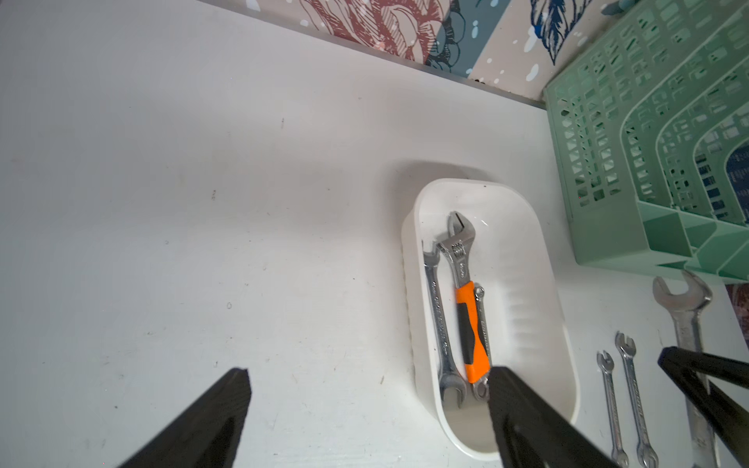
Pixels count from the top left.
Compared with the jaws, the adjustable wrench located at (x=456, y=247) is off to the right.
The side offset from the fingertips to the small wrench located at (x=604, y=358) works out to 32.8 centimeters to the right.
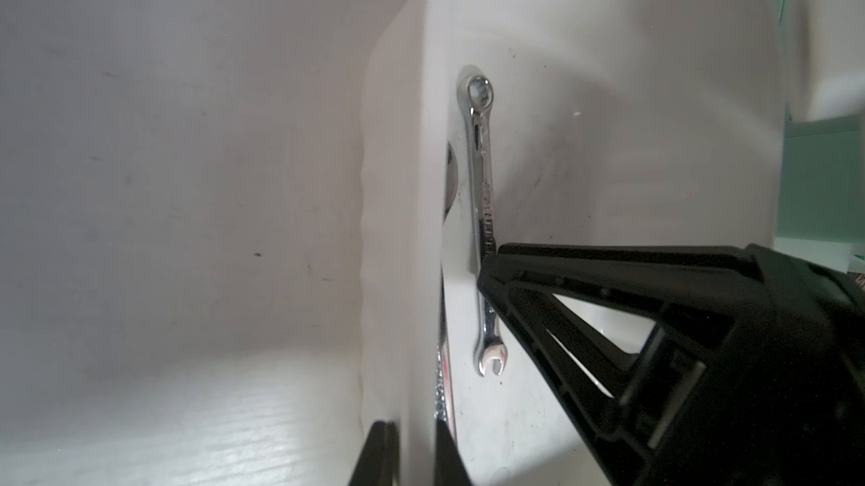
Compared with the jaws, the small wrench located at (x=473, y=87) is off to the right.
